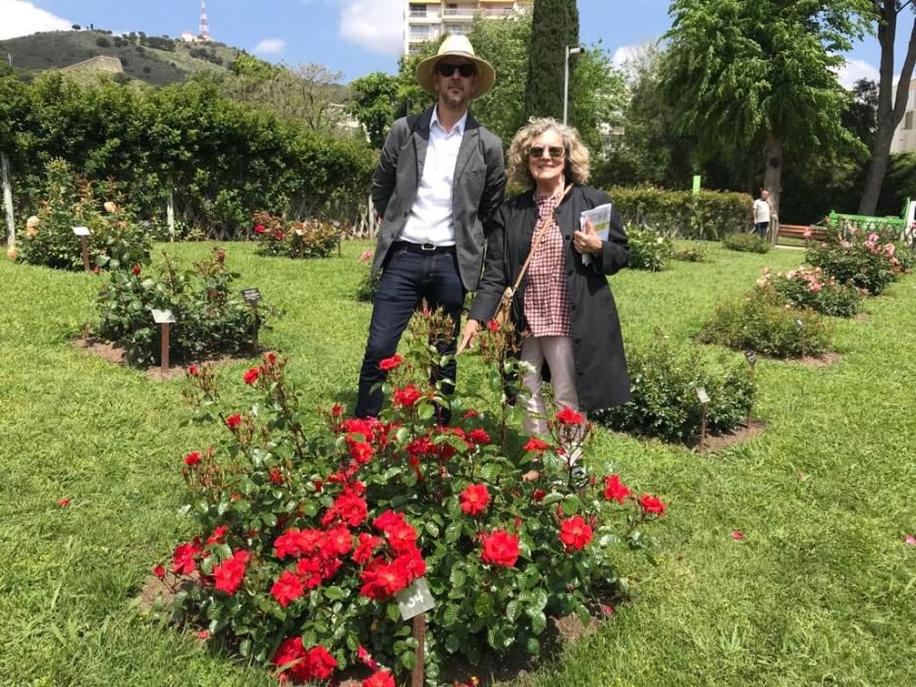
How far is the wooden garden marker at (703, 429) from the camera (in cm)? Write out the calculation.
Edge pixels: (700, 386), (704, 449)
Actual span across the view ≈ 34.4 cm
Span in the image = √((704 − 700)² + (449 − 386)²) = 63 px
Focal length ≈ 690 px
Distance from the camera = focal length × actual span / span in the image = 690 × 34.4 / 63 = 376.8 cm
